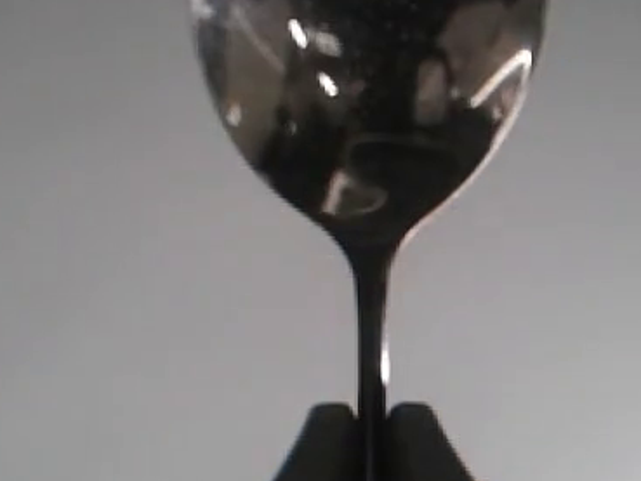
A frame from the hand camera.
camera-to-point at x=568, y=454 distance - 62.0 centimetres
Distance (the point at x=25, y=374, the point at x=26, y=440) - 4.6 centimetres
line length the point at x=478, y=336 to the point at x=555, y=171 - 13.1 centimetres
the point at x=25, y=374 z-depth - 61.3 centimetres
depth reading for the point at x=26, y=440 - 61.4 centimetres
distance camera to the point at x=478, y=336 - 61.5 centimetres
